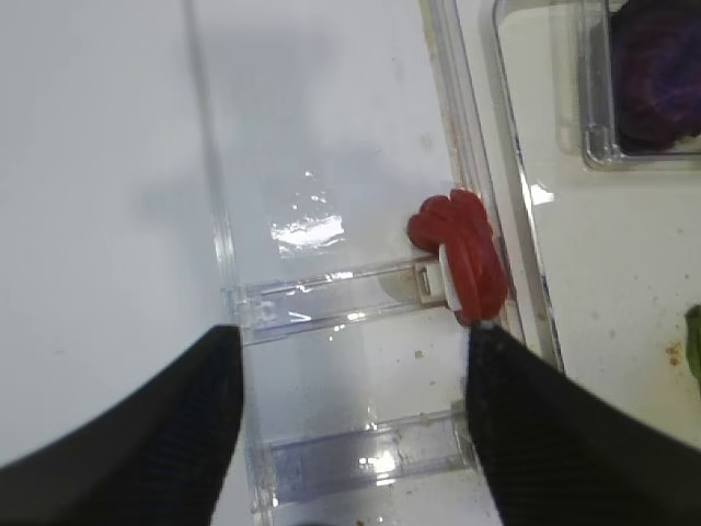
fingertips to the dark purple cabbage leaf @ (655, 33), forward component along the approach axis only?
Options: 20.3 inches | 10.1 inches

10.1 inches

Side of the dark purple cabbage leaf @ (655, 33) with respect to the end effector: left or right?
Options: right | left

right

